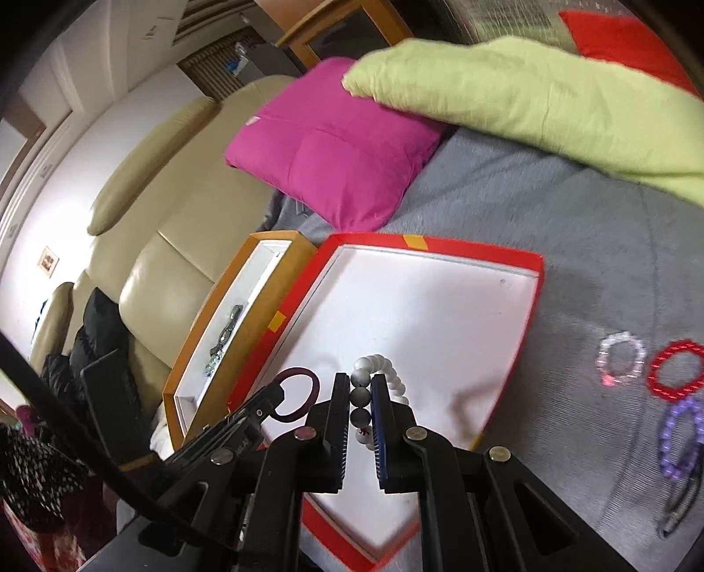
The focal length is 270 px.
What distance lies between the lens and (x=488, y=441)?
0.15 metres

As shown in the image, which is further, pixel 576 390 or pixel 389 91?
pixel 389 91

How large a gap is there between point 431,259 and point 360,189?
0.525 ft

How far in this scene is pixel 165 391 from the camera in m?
0.41

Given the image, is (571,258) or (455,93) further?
(455,93)

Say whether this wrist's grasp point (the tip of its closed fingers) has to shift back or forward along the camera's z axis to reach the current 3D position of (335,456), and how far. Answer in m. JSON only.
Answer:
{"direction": "back", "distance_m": 0.058}

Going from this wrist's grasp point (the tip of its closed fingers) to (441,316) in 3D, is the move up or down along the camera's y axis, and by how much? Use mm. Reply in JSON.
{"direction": "up", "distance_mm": 31}

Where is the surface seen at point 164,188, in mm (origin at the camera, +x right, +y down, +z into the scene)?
(-476, -300, 495)

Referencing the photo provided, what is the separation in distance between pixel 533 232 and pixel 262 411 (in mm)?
290

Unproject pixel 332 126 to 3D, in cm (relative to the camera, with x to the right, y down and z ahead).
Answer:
(-3.6, -27.8, 34.1)

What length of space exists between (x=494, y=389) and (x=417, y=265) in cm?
14.4

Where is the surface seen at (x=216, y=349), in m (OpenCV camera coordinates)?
(-0.250, 0.070, 0.433)

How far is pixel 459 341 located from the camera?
7.86 inches

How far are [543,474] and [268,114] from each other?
2.015ft

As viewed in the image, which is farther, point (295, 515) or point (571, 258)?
point (571, 258)

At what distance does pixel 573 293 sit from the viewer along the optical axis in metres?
0.17

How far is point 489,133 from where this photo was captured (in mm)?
270

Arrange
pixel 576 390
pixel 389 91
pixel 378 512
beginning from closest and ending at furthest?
1. pixel 576 390
2. pixel 378 512
3. pixel 389 91

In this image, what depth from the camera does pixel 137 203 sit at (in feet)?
1.57

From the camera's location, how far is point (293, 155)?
0.37 meters

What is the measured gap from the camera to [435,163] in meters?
0.34

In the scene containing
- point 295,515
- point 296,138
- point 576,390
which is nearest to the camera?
point 295,515

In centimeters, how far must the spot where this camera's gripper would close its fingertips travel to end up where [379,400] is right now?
3.4

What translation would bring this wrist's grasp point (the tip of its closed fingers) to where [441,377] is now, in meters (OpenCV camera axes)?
(0.063, 0.014, 0.064)

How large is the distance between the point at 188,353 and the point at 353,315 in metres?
0.35

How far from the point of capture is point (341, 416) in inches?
3.44
